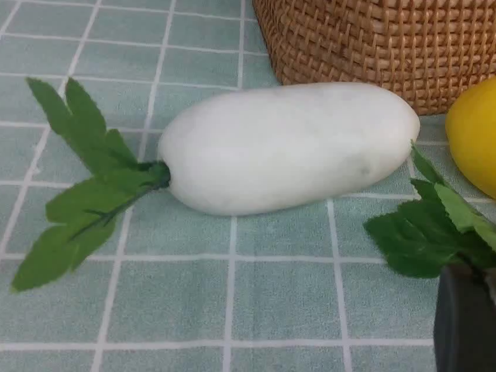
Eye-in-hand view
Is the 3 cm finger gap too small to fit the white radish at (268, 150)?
yes
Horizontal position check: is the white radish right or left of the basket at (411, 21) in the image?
left
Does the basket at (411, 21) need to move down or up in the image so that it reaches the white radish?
down
